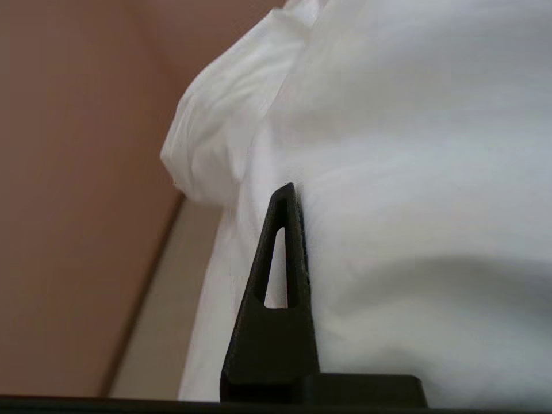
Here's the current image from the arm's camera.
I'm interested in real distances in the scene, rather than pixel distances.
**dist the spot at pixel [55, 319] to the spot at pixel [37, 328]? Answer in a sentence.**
Going straight from the spot at pixel [55, 319] to the spot at pixel [37, 328] covers 5.7 centimeters.

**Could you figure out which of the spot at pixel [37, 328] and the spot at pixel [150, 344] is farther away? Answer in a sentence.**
Of the spot at pixel [37, 328] and the spot at pixel [150, 344], the one farther from the camera is the spot at pixel [150, 344].

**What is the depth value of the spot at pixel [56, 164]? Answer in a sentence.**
Looking through the camera, the spot at pixel [56, 164] is about 115.7 centimeters away.

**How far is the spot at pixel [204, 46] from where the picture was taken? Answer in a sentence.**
The spot at pixel [204, 46] sits 202.2 centimeters from the camera.

